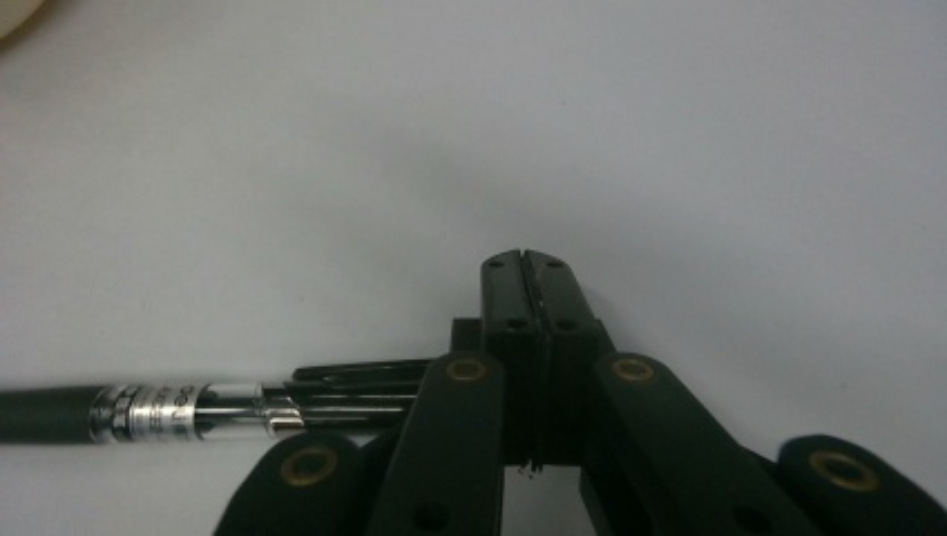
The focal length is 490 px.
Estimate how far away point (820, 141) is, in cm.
13.6
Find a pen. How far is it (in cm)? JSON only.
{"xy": [354, 398], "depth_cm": 8.6}
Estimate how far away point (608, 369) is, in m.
0.072
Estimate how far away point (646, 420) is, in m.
0.062
